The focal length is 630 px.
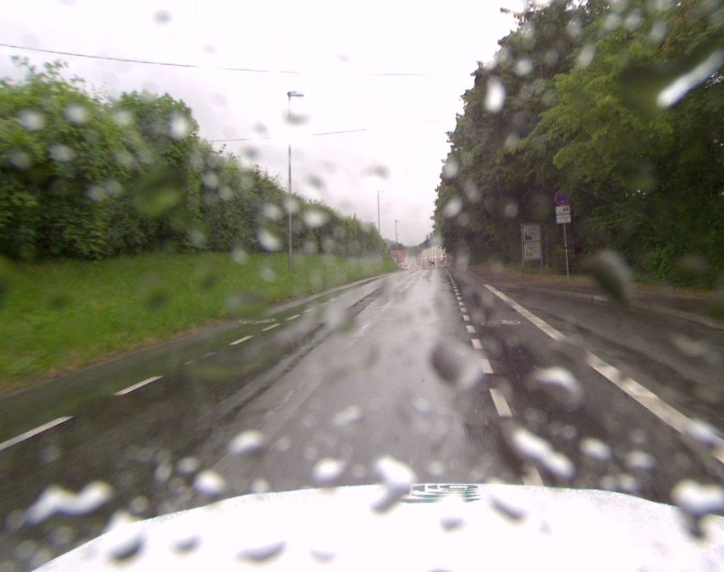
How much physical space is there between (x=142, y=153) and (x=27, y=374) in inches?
352

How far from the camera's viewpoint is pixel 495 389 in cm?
678

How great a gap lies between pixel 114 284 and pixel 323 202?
31342mm

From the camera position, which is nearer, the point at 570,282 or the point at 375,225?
the point at 570,282

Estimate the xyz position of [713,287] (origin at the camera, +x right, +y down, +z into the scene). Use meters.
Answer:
(9.19, 0.06, 15.77)

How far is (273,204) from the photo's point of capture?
98.0ft

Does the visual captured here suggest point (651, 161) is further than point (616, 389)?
Yes

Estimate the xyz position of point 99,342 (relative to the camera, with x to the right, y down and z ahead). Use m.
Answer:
(-3.90, 0.80, 10.02)

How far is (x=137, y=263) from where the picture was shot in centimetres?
1581

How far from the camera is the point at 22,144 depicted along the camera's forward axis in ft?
36.8

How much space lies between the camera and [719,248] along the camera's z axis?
49.9 ft

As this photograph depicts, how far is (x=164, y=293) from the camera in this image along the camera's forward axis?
14.0 metres

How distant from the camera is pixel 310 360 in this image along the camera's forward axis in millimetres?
8855

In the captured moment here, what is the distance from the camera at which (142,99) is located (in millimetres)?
16689

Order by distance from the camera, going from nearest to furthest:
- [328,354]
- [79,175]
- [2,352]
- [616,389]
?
[616,389] < [2,352] < [328,354] < [79,175]

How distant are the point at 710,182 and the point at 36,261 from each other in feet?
52.0

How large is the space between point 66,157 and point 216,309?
453 cm

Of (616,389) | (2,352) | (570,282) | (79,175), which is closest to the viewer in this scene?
(616,389)

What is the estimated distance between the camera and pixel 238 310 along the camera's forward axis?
627 inches

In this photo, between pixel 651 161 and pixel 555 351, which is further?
pixel 651 161

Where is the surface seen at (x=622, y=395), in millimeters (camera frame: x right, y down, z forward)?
(2617, 1078, 6210)

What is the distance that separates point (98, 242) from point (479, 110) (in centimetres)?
1983

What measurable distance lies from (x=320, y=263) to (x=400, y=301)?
52.2ft
